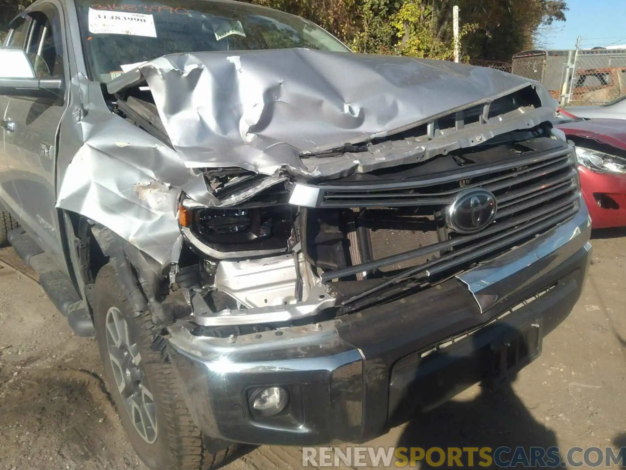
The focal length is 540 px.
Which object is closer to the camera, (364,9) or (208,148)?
(208,148)

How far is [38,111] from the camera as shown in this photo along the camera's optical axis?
2920 mm

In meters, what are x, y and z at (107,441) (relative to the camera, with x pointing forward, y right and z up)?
(2.56, -0.98, -0.98)

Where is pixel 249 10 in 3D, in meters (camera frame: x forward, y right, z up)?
(3.66, -0.43, 1.52)

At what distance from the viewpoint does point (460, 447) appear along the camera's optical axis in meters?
2.50

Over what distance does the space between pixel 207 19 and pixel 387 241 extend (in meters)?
2.03

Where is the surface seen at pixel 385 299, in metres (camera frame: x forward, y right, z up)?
(2.00, 0.27, -0.24)

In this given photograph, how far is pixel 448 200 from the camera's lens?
79.3 inches

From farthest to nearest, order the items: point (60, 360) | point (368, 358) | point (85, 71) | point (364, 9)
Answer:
point (364, 9), point (60, 360), point (85, 71), point (368, 358)

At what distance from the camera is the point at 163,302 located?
1986mm

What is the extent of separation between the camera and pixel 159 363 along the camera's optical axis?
1977 mm

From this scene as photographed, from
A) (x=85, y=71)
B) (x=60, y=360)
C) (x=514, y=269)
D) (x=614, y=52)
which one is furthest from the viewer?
(x=614, y=52)

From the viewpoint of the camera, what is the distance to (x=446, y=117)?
226 centimetres

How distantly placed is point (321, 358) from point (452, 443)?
1157 millimetres

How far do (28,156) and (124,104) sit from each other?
1.02 metres

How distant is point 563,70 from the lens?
11.5m

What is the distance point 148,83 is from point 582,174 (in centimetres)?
364

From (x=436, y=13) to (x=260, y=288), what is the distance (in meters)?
11.5

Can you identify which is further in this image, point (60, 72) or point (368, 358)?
point (60, 72)

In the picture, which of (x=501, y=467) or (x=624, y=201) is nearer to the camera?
(x=501, y=467)

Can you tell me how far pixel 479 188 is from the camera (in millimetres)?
2096

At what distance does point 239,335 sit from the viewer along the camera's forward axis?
179 centimetres

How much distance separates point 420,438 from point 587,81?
1123cm
